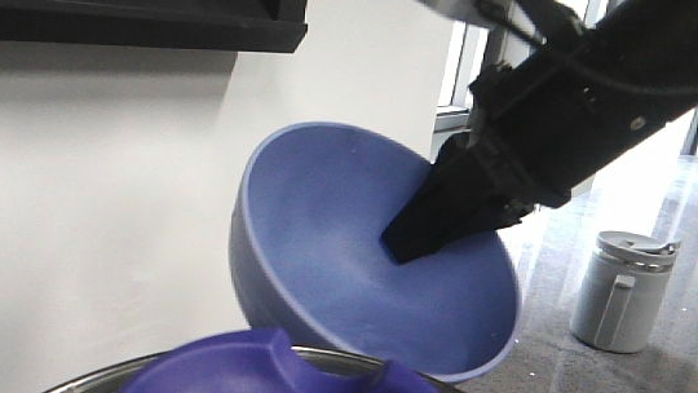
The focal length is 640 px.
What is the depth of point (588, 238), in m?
1.109
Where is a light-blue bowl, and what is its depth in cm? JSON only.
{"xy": [323, 184], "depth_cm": 34.3}
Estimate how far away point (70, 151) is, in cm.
45.5
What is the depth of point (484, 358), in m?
0.297
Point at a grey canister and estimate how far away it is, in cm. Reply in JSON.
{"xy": [630, 265], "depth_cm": 70.2}
